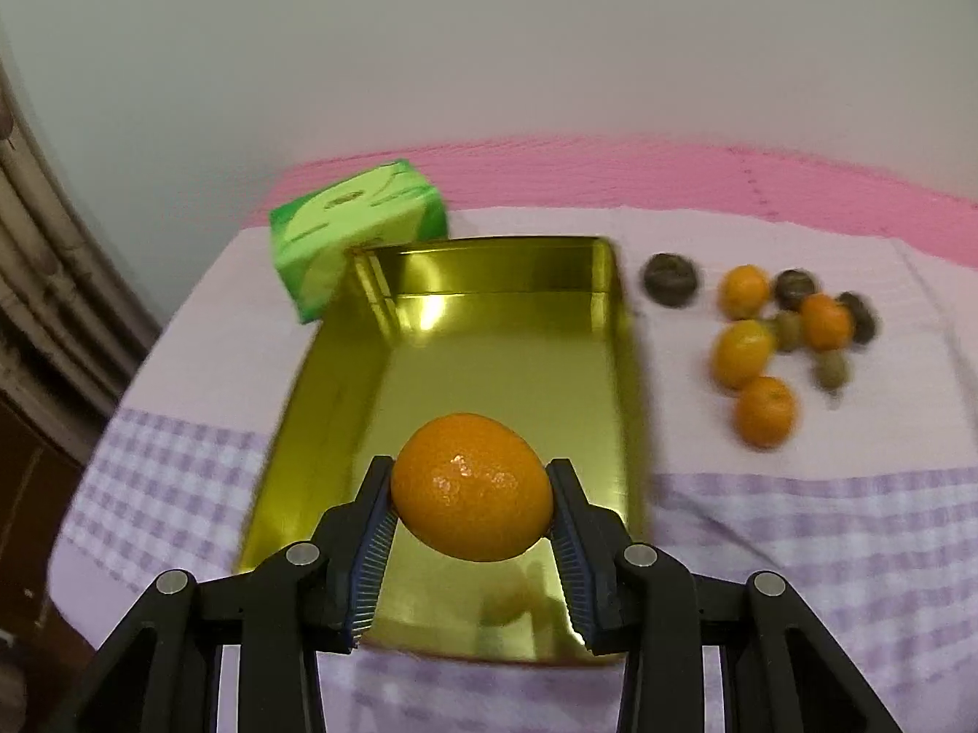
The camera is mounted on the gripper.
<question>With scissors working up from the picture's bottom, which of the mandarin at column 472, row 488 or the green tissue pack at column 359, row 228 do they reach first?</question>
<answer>the mandarin</answer>
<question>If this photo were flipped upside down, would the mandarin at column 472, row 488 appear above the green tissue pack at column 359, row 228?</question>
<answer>yes</answer>
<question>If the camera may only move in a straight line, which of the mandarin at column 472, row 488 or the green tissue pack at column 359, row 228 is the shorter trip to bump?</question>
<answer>the mandarin</answer>
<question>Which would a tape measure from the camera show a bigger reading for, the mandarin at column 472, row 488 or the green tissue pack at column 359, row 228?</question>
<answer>the green tissue pack</answer>
